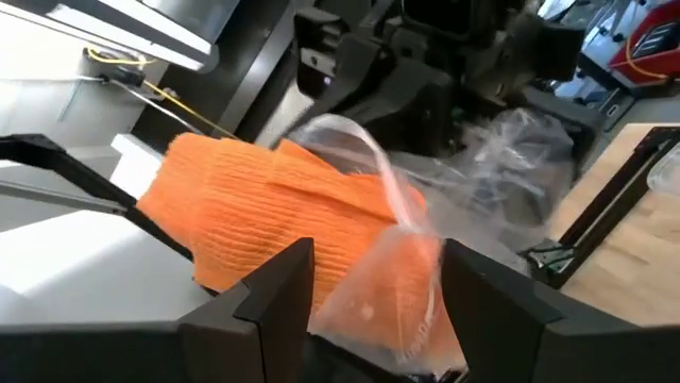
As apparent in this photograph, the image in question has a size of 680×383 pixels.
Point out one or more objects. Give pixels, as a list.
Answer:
- crinkled clear plastic bag [361,149]

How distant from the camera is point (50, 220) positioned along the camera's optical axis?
7.392 ft

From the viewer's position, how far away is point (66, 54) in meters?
1.889

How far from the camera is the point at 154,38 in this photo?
64.46 inches

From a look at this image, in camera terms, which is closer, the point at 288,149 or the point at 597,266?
the point at 288,149

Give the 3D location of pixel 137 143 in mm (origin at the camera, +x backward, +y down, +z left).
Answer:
(-2890, -422, 1756)

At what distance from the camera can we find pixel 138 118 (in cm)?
288.8

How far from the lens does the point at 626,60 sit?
2117 mm

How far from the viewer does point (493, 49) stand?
182 millimetres

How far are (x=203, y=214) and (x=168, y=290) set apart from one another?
2.860 m

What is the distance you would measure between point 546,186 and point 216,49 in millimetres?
2353

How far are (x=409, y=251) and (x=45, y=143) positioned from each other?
2.605 feet

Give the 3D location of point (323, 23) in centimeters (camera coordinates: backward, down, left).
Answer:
(-22.0, -10.8, 1.4)

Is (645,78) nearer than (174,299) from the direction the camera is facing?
Yes

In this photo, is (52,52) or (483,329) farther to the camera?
(52,52)

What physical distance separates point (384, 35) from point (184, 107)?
313.1cm

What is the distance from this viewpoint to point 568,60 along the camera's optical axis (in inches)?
8.98

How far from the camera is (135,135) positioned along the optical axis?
2.953 m
